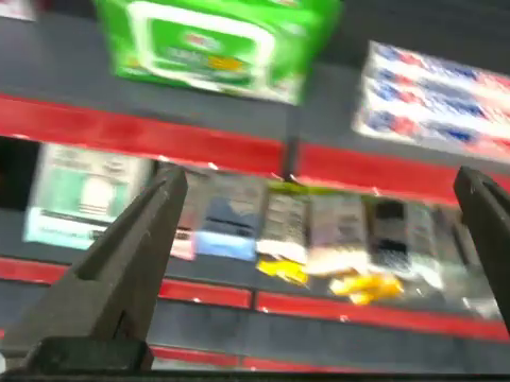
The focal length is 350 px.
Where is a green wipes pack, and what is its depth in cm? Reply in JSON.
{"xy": [233, 47], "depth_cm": 29.7}
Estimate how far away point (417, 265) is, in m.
0.611
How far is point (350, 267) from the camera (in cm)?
63.0
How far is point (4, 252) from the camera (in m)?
0.647
